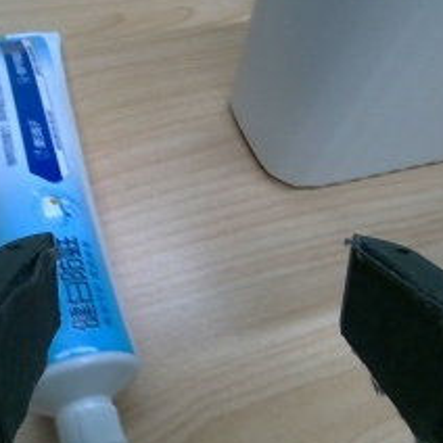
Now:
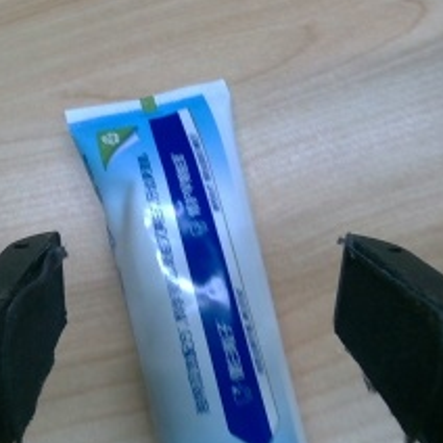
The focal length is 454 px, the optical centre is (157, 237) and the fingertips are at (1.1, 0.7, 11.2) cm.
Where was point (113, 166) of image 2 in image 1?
out of view
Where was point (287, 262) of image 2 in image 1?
[96, 132]
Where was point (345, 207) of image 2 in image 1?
[139, 104]
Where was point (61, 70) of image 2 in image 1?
out of view
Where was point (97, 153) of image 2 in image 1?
out of view
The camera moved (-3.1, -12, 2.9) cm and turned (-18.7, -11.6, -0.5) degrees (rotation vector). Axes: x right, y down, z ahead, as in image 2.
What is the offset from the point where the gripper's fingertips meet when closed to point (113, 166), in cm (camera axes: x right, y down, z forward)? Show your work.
In image 1: out of view, so can't triangulate
Depth ≈ 14.5 cm
Right of the camera = (x - centre x) × depth / focal length = (113 - 157) × 14.5 / 454 = -1.4 cm
Down from the camera = (y - centre y) × depth / focal length = (166 - 237) × 14.5 / 454 = -2.3 cm
Offset = (right, down, depth) - fingertips = (-1.4, -2.3, 14.5) - (1.1, 0.7, 11.2) = (-2.5, -3.0, 3.3) cm
Would closing now pinch that exact spot? no
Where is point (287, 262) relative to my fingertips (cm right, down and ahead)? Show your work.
In image 1: (96, 132)
Lens distortion: small
Without the rotation = (96, 132) rotated by (18.7, 11.6, 0.5) degrees = (189, -43)
Disparity in y = -43 - 262 = -305 px
Pixels from centre = -43 - 237 = -280 px
Depth = (focal length × move down - pixels from centre × move ahead) / disparity = (454 × (-12) - (-280) × 2.9) / (-305) = (-5448 - (-812)) / (-305) = -4636 / (-305) = 15.2 cm
Right of the camera = (x - centre x) × depth / focal length = (287 - 157) × 15.2 / 454 = 4.4 cm
Down from the camera = (y - centre y) × depth / focal length = (262 - 237) × 15.2 / 454 = 0.8 cm
Offset = (right, down, depth) - fingertips = (4.4, 0.8, 15.2) - (1.1, 0.7, 11.2) = (3.3, 0.1, 4.0) cm
Would closing now pinch that exact spot? no
